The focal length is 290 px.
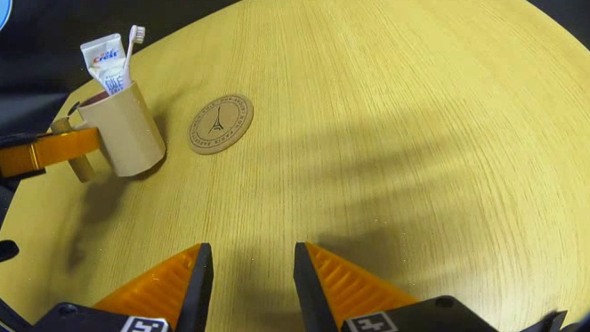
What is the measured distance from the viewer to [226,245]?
0.748ft

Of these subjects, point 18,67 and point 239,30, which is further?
point 18,67

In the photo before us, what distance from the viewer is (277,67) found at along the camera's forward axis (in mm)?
336

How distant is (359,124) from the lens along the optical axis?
24.4 cm

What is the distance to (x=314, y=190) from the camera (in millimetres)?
228

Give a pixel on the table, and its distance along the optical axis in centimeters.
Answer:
(424,150), 20.7 centimeters

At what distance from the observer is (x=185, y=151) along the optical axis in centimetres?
31.5

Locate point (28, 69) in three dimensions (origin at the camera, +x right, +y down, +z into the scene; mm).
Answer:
(-760, -287, 515)

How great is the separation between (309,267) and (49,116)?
1.048 metres

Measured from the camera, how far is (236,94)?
0.335m

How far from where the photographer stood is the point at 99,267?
0.859ft

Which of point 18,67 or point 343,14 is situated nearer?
point 343,14

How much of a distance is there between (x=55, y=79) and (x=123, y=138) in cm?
65.5

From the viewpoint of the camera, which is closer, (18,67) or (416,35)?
(416,35)

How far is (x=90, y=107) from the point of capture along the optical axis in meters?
0.244

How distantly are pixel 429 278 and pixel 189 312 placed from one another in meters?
0.142

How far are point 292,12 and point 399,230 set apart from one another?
403 millimetres

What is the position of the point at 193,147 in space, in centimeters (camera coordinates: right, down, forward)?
(-11.5, -2.3, 31.2)
